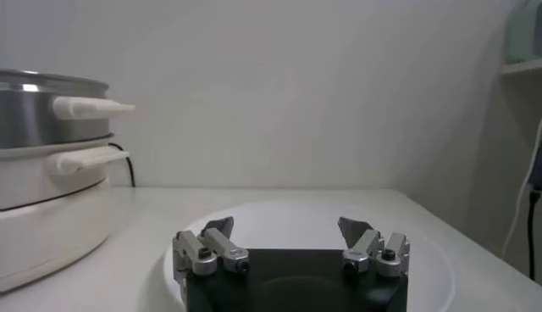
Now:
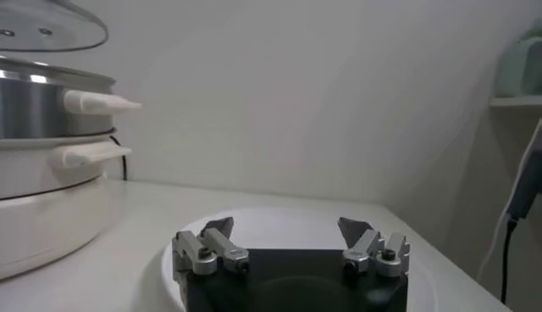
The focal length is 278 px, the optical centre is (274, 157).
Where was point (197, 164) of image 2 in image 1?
[203, 164]
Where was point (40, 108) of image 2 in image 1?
[30, 117]
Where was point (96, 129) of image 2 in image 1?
[91, 134]
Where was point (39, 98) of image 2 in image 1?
[32, 107]
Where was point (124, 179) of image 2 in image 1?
[133, 185]
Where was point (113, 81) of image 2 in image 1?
[107, 86]
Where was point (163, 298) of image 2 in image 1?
[170, 297]
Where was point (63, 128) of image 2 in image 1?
[57, 135]
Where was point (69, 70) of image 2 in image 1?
[56, 77]
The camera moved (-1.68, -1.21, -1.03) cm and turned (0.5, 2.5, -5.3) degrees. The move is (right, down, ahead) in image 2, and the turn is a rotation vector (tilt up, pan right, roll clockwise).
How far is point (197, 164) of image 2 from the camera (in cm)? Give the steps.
In image 1: (203, 164)
Lens distortion: small
Corrected for the turn = (203, 164) rotated by (-0.5, -2.5, 5.3) degrees = (189, 159)
Parallax in x = 189 − 197 = -8 px, too small to triangulate
Depth by eye ≈ 67.9 cm
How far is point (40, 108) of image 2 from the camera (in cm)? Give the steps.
In image 1: (30, 117)
Lens distortion: small
Corrected for the turn = (30, 117) rotated by (-0.5, -2.5, 5.3) degrees = (13, 94)
Parallax in x = 13 − 40 = -27 px
Pixels from centre = 13 − 274 = -261 px
Depth = (focal length × move right − pixels from centre × move ahead) / parallax = (278 × (-1.68) − (-261) × (-1.03)) / (-27) = (-467.04 − 268.83) / (-27) = -735.87 / (-27) = 27.3 cm
